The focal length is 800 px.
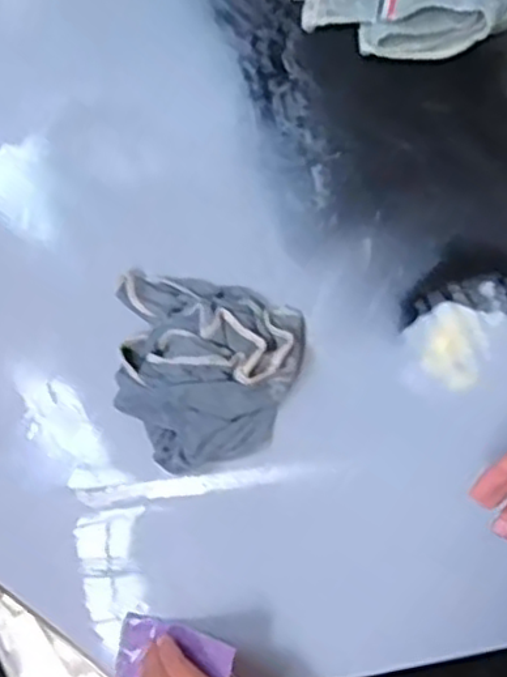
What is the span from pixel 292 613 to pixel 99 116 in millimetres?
584

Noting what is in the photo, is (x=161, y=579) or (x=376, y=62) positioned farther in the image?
(x=376, y=62)

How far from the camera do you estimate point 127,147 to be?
0.911m

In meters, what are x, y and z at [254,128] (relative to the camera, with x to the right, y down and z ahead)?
(0.000, -0.209, 0.874)

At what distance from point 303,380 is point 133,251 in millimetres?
257

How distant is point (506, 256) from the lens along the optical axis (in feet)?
2.462

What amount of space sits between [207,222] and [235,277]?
78mm

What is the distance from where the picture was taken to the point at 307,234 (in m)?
0.800

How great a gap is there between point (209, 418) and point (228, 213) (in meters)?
0.248

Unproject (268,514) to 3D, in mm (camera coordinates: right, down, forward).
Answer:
(13, 156, 690)

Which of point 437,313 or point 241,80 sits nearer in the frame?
point 437,313

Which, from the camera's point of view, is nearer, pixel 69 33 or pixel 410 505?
pixel 410 505

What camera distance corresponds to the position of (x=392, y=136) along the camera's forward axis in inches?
32.79

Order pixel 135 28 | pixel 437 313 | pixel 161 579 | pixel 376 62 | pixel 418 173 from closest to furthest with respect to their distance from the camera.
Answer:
1. pixel 161 579
2. pixel 437 313
3. pixel 418 173
4. pixel 376 62
5. pixel 135 28

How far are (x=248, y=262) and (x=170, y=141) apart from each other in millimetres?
178

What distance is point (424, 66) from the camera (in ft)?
2.877

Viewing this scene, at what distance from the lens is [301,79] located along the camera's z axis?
0.890m

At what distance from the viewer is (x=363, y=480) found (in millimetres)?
701

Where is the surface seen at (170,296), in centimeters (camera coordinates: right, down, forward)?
(-7.9, -3.6, 77.0)

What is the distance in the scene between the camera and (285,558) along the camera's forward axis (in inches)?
26.71

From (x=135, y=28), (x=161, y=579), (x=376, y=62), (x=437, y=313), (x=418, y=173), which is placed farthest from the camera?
(x=135, y=28)

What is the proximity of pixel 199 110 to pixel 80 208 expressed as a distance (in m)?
0.163

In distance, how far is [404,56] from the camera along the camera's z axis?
0.878m
